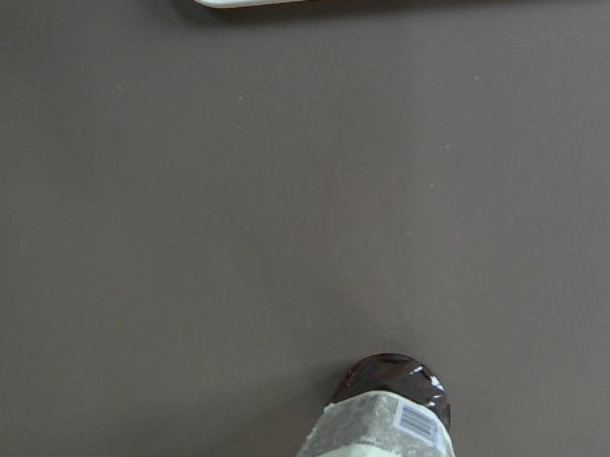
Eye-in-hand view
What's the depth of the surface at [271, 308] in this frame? 363 millimeters
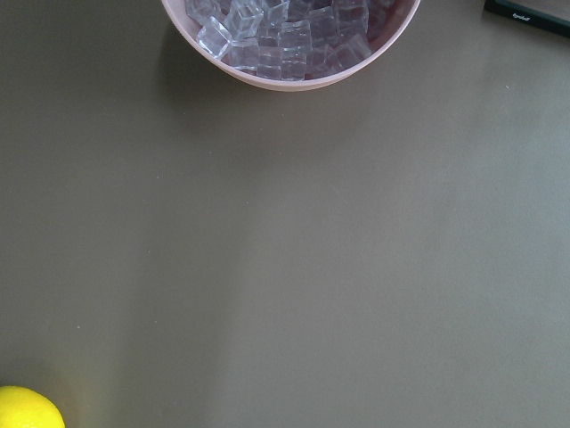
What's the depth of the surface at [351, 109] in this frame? 391 millimeters
